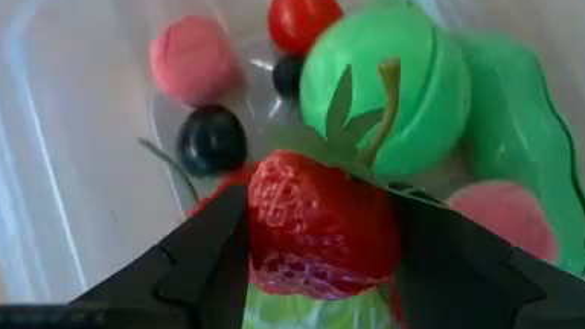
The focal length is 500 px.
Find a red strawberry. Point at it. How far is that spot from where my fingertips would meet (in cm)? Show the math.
Where the fingertips would meet: at (328, 209), depth: about 11.0 cm
Red strawberry: at (317, 227), depth: about 8.5 cm
Forward = object depth - fingertip depth = 8.5 - 11.0 = -2.5 cm
Right of the fingertips: about -0.4 cm
Down from the fingertips: about -0.1 cm
Straight-line distance = sqrt(forward^2 + right^2 + down^2) = sqrt((-2.5)^2 + (-0.4)^2 + (-0.1)^2) = 2.5 cm
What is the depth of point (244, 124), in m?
0.17
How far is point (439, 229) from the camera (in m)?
0.08
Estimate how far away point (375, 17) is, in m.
0.13
